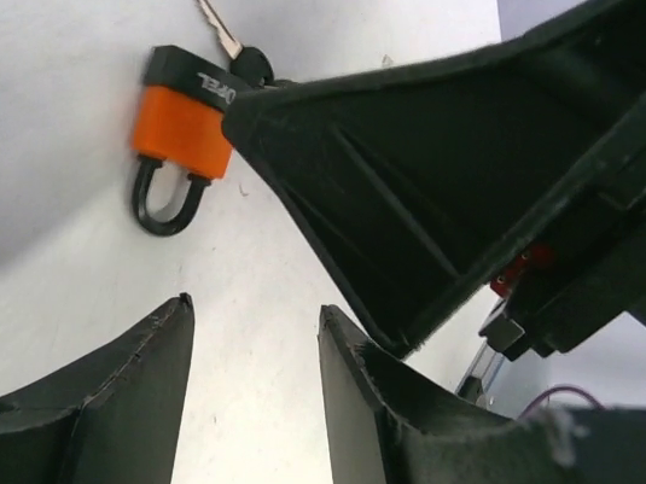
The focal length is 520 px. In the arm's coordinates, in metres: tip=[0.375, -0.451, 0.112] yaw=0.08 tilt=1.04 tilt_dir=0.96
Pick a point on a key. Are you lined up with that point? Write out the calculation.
Key: at (257, 65)
Spot straight below the gripper: (98, 270)
Error right in the picture ≈ 0.080 m
Error up in the picture ≈ 0.089 m
Picture right, in the arm's axes = (cos(yaw), sin(yaw)) = (cos(0.08), sin(0.08)) = (0.997, 0.080)
Picture up, in the arm's axes = (-sin(yaw), cos(yaw)) = (-0.080, 0.997)
Move = error right * picture right + error up * picture up = 0.080 * (0.997, 0.080) + 0.089 * (-0.080, 0.997) = (0.073, 0.095) m
New position = tip + move = (0.375, -0.451) + (0.073, 0.095) = (0.448, -0.356) m
Distance to move = sqrt(0.073^2 + 0.095^2) = 0.120 m
Lined up (within 0.02 m)? 0.120 >= 0.02, so no
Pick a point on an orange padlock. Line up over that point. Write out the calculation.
Orange padlock: at (190, 92)
Spot straight below the gripper: (98, 270)
Error right in the picture ≈ 0.031 m
Error up in the picture ≈ 0.070 m
Picture right, in the arm's axes = (cos(yaw), sin(yaw)) = (cos(0.08), sin(0.08)) = (0.997, 0.080)
Picture up, in the arm's axes = (-sin(yaw), cos(yaw)) = (-0.080, 0.997)
Move = error right * picture right + error up * picture up = 0.031 * (0.997, 0.080) + 0.070 * (-0.080, 0.997) = (0.025, 0.072) m
New position = tip + move = (0.375, -0.451) + (0.025, 0.072) = (0.400, -0.379) m
Distance to move = sqrt(0.025^2 + 0.072^2) = 0.076 m
Lined up to begin with (within 0.02 m)? 0.076 >= 0.02, so no
